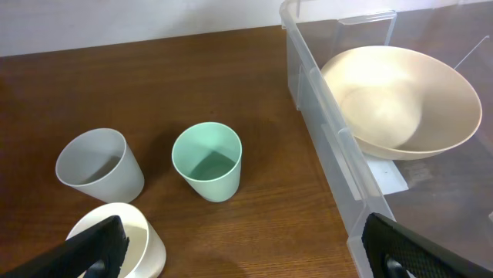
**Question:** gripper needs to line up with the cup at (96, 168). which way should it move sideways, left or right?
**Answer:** left

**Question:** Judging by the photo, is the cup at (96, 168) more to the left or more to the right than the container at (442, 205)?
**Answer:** left

